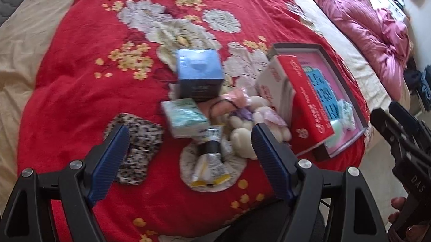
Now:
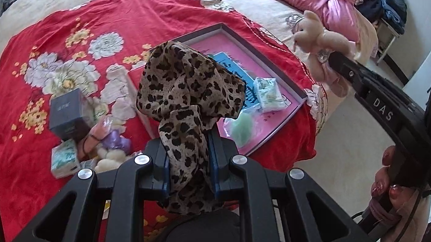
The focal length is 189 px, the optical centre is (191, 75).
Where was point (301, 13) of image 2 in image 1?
[366, 61]
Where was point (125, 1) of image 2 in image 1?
out of view
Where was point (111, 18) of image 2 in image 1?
out of view
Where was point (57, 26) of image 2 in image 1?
out of view
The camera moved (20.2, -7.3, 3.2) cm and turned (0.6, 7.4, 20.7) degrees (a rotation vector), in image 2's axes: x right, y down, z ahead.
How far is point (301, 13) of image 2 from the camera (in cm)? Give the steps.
Same point in image 1: (366, 61)
Lens distortion: too large to triangulate
Depth ≈ 65.8 cm
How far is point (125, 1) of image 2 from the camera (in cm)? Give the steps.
Same point in image 1: out of view, so can't triangulate
Depth ≈ 63.6 cm
